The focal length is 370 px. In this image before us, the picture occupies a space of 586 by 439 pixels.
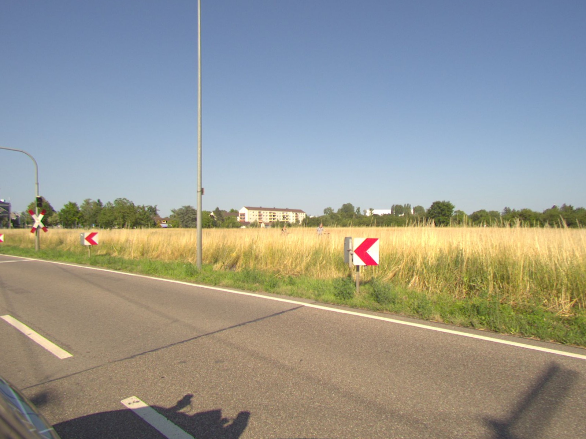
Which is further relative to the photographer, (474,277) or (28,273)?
(28,273)

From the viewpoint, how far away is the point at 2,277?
10922 mm

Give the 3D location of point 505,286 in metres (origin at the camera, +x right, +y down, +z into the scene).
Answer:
(3.66, 1.12, 6.14)

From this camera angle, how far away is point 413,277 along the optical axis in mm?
7580

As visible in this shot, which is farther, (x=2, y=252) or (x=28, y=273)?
(x=2, y=252)

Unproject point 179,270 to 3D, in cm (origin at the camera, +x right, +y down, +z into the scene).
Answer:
(-345, 151, 1127)

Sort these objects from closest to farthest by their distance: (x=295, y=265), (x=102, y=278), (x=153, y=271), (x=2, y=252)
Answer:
(x=295, y=265), (x=102, y=278), (x=153, y=271), (x=2, y=252)

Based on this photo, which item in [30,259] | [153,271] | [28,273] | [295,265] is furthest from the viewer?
[30,259]

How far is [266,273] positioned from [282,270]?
0.54 m

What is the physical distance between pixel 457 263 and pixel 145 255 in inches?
463

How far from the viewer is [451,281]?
6.88 metres

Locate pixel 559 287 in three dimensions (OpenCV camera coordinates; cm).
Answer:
(417, 103, 557)

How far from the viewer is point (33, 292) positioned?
829cm

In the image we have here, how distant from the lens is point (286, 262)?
10437 millimetres

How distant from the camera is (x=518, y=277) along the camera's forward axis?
6.04 meters

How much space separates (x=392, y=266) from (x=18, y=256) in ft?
64.1

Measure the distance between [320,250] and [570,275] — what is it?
6.46m

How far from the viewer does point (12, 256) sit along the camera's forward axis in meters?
19.1

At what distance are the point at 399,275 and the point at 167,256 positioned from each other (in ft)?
31.2

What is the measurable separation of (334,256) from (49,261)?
43.1 feet

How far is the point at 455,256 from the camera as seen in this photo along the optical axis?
7.39 meters

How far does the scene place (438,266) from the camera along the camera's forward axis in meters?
7.19
